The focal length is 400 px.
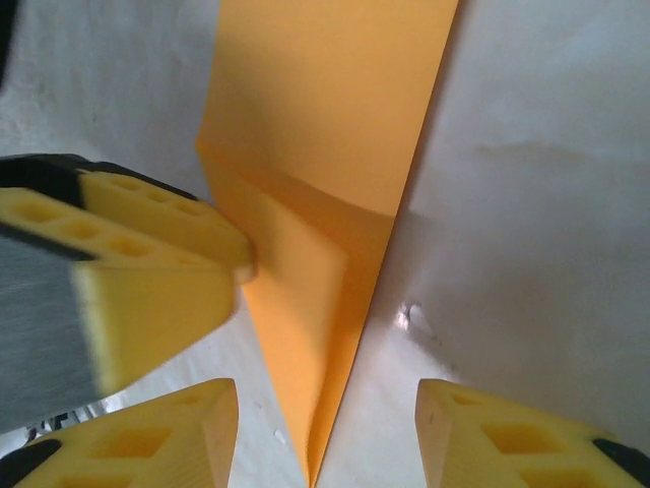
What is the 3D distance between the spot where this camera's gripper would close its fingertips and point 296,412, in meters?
0.052

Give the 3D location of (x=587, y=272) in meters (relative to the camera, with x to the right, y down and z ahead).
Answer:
(0.052, 0.005, 0.078)

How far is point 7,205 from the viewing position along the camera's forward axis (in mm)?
94

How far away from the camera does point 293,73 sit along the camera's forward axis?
125 mm

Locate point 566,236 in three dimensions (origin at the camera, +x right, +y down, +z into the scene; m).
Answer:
(0.049, -0.002, 0.080)

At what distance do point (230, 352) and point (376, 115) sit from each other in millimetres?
113

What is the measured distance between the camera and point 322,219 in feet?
0.399

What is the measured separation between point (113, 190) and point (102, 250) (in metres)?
0.045

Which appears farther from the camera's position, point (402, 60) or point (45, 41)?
point (45, 41)

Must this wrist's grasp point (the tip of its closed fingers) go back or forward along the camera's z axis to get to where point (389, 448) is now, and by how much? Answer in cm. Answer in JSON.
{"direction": "forward", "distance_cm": 2.2}

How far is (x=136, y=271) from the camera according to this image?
0.090 meters

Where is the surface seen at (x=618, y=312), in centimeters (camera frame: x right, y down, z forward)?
(5.6, 1.2, 7.5)

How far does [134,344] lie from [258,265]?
0.054 m

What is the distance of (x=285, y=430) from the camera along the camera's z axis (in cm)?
14.7

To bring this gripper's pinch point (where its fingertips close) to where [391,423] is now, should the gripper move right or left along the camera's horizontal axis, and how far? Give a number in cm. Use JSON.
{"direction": "right", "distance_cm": 1.8}

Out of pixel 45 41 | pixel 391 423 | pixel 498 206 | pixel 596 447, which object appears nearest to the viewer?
pixel 596 447

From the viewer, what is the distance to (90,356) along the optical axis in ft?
0.298

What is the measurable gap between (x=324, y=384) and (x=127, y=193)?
0.090m

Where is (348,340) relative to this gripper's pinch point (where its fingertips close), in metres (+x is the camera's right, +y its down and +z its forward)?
(0.006, -0.008, 0.027)

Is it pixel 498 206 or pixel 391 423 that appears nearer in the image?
pixel 498 206

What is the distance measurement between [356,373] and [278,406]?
0.143 feet

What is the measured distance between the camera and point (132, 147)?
0.207 metres

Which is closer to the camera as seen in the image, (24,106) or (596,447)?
(596,447)

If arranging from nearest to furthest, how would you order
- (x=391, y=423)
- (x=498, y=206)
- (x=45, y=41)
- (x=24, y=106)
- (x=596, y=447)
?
(x=596, y=447), (x=498, y=206), (x=391, y=423), (x=45, y=41), (x=24, y=106)

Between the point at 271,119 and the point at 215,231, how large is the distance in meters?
0.042

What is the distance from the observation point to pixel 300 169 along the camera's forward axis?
5.02 inches

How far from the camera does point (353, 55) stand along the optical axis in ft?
0.358
